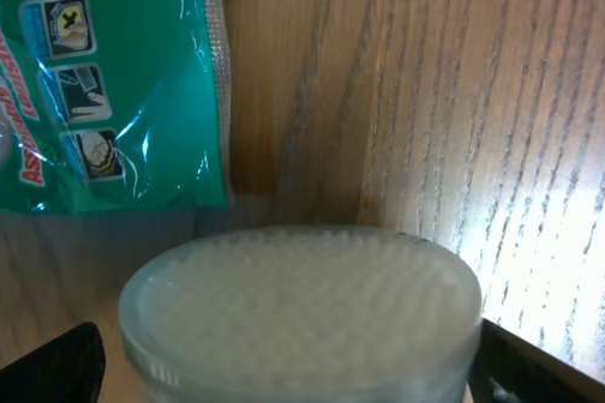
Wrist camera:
range to the green packet from gripper tips: 9 centimetres
